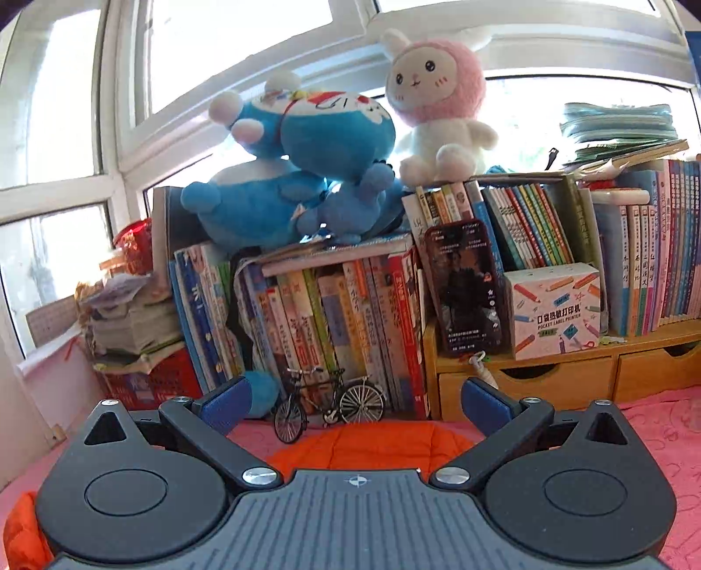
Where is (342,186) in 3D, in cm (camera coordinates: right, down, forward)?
(-1.8, -14.0, 38.2)

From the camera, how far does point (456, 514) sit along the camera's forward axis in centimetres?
4.5

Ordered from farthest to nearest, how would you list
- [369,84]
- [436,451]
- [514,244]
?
[369,84]
[514,244]
[436,451]

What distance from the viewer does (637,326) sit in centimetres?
29.6

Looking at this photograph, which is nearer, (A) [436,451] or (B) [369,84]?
(A) [436,451]

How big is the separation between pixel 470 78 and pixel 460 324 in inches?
12.22

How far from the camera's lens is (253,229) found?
40.7 centimetres

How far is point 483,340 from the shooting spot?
0.36 metres

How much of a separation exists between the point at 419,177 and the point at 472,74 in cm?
16.0

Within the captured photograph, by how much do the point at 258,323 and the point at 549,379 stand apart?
384 millimetres

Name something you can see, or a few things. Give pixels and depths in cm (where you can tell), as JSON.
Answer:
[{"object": "pink-hooded white rabbit plush", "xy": [434, 105], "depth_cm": 35.7}, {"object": "phone", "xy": [467, 287], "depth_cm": 36.8}, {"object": "model bicycle", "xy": [329, 404], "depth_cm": 43.8}, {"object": "label printer box", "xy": [554, 309], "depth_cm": 30.9}, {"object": "orange jacket", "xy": [373, 447], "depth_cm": 32.8}, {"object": "window", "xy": [237, 44]}]

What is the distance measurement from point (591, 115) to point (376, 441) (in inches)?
19.75

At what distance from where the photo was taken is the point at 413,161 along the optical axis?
37.6cm

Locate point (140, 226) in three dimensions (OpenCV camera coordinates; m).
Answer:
(-0.354, -0.122, 0.440)

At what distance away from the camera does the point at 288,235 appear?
1.370 feet

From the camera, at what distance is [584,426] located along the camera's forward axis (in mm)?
66

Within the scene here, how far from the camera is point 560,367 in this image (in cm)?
32.1

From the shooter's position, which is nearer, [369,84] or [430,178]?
[430,178]
